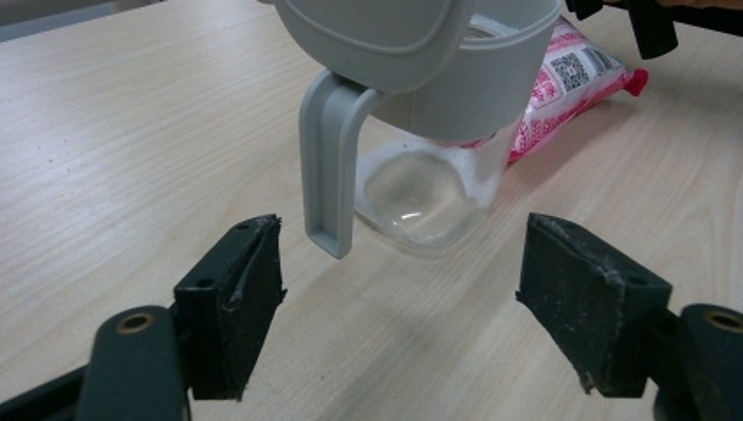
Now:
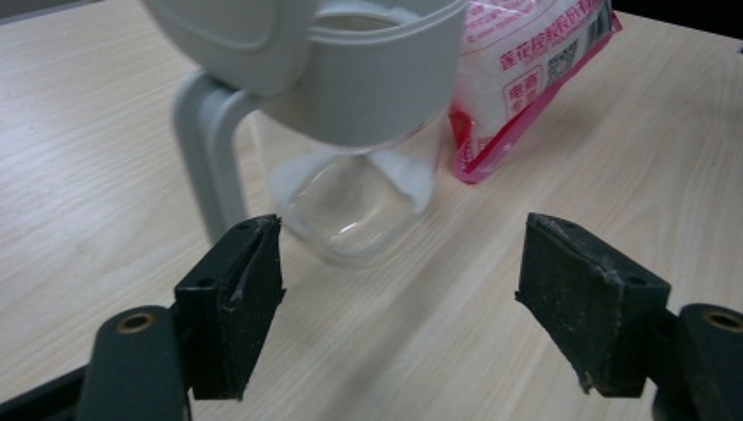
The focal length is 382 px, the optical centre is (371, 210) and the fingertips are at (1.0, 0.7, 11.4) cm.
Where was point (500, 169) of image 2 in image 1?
[555, 167]
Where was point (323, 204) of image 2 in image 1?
[393, 196]
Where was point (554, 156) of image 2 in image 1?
[606, 155]
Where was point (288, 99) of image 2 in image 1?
[406, 97]
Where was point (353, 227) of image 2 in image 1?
[424, 218]
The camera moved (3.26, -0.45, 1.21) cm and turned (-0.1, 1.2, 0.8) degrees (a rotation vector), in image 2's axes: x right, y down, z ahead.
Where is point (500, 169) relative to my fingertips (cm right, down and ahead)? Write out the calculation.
Same point in image 1: (555, 167)
Lens distortion: small
With the camera's turn undone = (555, 167) rotated by (0.1, -1.2, -0.8) degrees = (545, 164)
Parallax in x = 545 - 500 = 45 px
Pixels from centre = 545 - 371 = 174 px
Depth = (focal length × move right - pixels from centre × move ahead) / parallax = (382 × 3.26 - 174 × 1.21) / 45 = (1245.32 - 210.54) / 45 = 1034.78 / 45 = 23.0 cm
Right of the camera = (x - centre x) × depth / focal length = (500 - 371) × 23.0 / 382 = 7.8 cm
Down from the camera = (y - centre y) × depth / focal length = (169 - 210) × 23.0 / 382 = -2.5 cm
From the fingertips = (right, down, depth) - fingertips = (7.8, -2.5, 23.0) - (1.0, 0.7, 11.4) = (6.8, -3.2, 11.6) cm
Is that point where the fingertips would close? no
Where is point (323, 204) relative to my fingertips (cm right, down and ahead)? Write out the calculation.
Same point in image 1: (393, 196)
Lens distortion: small
With the camera's turn undone = (393, 196) rotated by (0.1, -1.2, -0.8) degrees = (385, 195)
Parallax in x = 385 - 323 = 62 px
Pixels from centre = 385 - 371 = 14 px
Depth = (focal length × move right - pixels from centre × move ahead) / parallax = (382 × 3.26 - 14 × 1.21) / 62 = (1245.32 - 16.94) / 62 = 1228.38 / 62 = 19.8 cm
Right of the camera = (x - centre x) × depth / focal length = (323 - 371) × 19.8 / 382 = -2.5 cm
Down from the camera = (y - centre y) × depth / focal length = (204 - 210) × 19.8 / 382 = -0.3 cm
From the fingertips = (right, down, depth) - fingertips = (-2.5, -0.3, 19.8) - (1.0, 0.7, 11.4) = (-3.5, -1.0, 8.4) cm
Is that point where the fingertips would close? no
